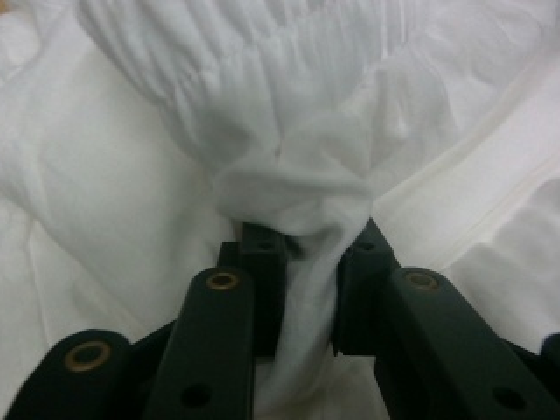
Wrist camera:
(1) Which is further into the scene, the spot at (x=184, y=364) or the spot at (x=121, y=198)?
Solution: It's the spot at (x=121, y=198).
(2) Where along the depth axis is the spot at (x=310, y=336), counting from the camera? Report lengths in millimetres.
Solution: Roughly 81 mm.
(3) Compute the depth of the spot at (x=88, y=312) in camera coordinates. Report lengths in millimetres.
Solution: Estimated at 105 mm.
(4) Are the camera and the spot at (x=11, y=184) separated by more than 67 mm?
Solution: Yep
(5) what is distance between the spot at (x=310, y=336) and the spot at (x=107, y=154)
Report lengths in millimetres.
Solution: Close to 85 mm.
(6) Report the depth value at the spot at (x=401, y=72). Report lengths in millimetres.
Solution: The spot at (x=401, y=72) sits about 114 mm away.
